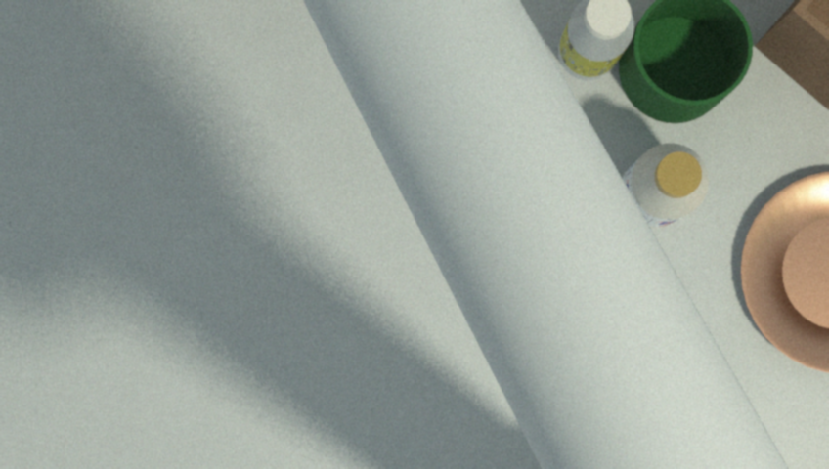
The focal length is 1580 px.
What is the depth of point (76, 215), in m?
1.169
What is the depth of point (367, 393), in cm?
115.8
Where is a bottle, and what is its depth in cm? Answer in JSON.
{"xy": [667, 183], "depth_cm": 105.7}
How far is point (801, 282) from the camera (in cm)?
116.2
